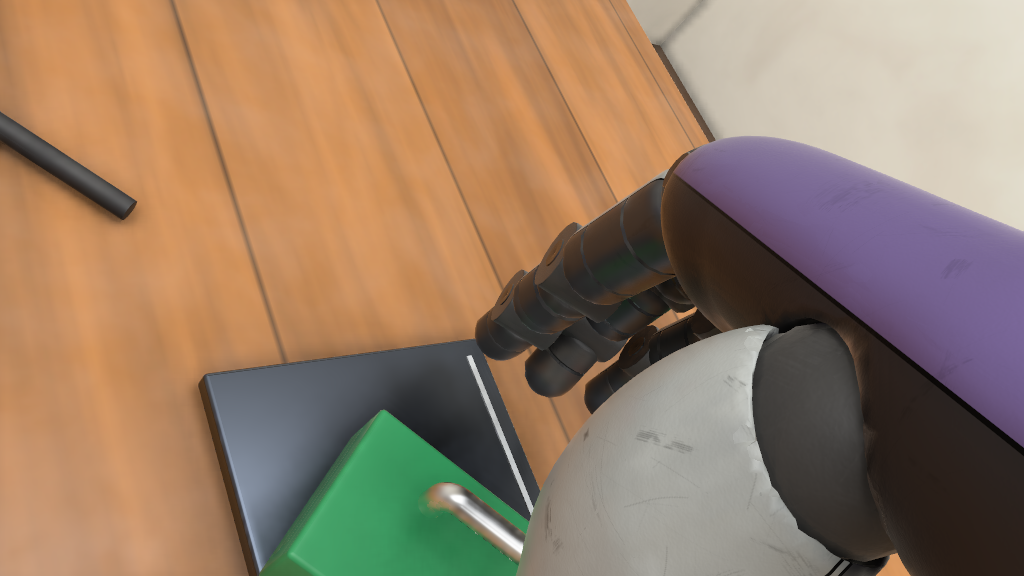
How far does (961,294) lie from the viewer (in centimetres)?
10.8

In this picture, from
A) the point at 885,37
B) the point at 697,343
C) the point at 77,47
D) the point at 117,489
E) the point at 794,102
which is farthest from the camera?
the point at 794,102

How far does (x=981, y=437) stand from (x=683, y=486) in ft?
0.148

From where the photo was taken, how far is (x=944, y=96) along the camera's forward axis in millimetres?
1977

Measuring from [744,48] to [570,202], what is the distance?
6.815 feet

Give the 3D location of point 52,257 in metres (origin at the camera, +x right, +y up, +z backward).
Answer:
(-0.180, 0.012, -0.308)

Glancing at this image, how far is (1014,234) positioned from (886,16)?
2.266 m

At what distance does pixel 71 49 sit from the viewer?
364mm

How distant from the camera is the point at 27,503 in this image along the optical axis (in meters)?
0.260

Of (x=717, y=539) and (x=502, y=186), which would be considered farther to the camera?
(x=502, y=186)

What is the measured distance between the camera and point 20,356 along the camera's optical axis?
28.3 centimetres

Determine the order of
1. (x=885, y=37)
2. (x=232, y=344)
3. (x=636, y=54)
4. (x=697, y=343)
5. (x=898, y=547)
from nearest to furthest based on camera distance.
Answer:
(x=898, y=547)
(x=697, y=343)
(x=232, y=344)
(x=636, y=54)
(x=885, y=37)

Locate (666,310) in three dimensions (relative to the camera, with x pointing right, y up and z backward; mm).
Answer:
(63, -9, -322)

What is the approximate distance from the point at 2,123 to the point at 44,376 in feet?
0.356

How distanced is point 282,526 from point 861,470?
0.767 feet

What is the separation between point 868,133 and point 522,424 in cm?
202.6

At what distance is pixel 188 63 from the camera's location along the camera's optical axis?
40.0 cm

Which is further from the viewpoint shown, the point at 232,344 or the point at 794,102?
the point at 794,102

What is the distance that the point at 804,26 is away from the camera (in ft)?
7.337

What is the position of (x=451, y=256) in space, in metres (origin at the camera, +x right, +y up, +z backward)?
(-0.033, 0.017, -0.436)

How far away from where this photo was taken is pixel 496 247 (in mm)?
461

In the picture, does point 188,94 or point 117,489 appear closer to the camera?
point 117,489

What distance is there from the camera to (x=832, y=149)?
7.208ft
